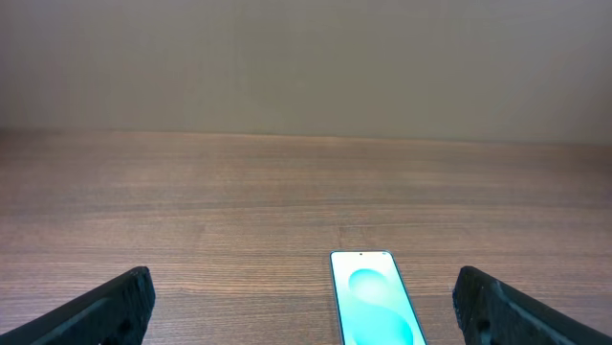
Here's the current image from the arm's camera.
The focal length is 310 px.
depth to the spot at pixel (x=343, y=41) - 0.543 m.
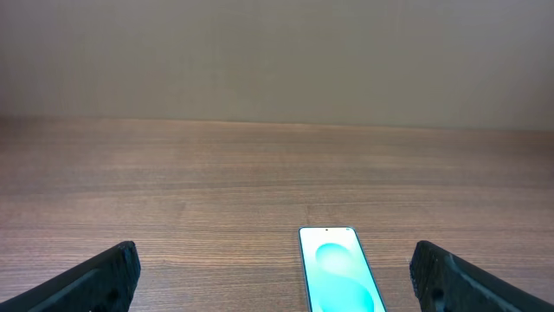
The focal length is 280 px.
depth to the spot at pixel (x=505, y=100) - 0.637 m.
